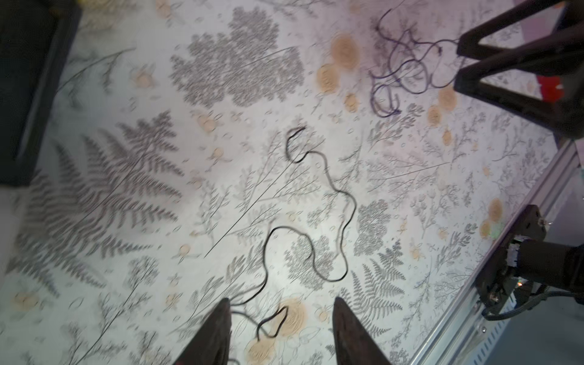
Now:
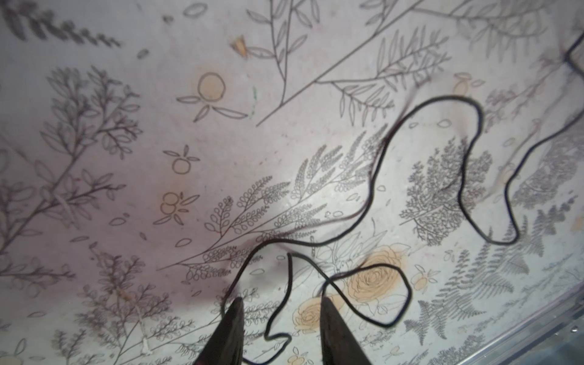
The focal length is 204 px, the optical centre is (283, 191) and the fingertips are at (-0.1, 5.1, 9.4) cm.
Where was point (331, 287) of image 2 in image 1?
[261, 330]
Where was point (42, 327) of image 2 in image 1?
out of view
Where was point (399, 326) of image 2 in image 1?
[324, 352]
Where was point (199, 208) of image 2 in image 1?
[183, 299]
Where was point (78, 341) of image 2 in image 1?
out of view
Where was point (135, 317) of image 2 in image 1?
out of view
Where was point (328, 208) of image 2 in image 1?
[246, 284]
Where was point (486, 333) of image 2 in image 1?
[405, 347]
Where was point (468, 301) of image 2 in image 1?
[369, 322]
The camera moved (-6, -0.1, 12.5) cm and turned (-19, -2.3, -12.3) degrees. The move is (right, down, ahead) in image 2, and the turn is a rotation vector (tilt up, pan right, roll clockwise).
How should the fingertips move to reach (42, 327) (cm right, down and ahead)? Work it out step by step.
Same point in image 1: out of view, so can't triangulate
Estimated depth ≈ 8.3 cm
Right of the camera ≈ -9.8 cm
Down from the camera ≈ 5.2 cm
From the fingertips = (right, down, depth) − fingertips = (-9.8, 5.2, 8.3) − (-0.1, 5.1, 9.4) = (-9.7, 0.1, -1.1) cm
Between the fingers? no
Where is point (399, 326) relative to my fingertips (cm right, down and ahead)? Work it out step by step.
Same point in image 1: (324, 352)
Lens distortion: small
Corrected for the turn = (324, 352) rotated by (19, 2.3, 12.3) degrees = (302, 268)
Parallax in x = 302 − 399 = -97 px
Pixels from centre = 302 − 283 = 19 px
Depth = (focal length × move right − pixels from centre × move ahead) ÷ parallax = (204 × (-6) − 19 × 12.5) ÷ (-97) = (-1224 − 237.5) ÷ (-97) = -1461.5 ÷ (-97) = 15.1 cm
Right of the camera ≈ 8.6 cm
Down from the camera ≈ 9.4 cm
From the fingertips = (right, down, depth) − fingertips = (8.6, 9.4, 15.1) − (-0.1, 5.1, 9.4) = (8.7, 4.3, 5.7) cm
Between the fingers? no
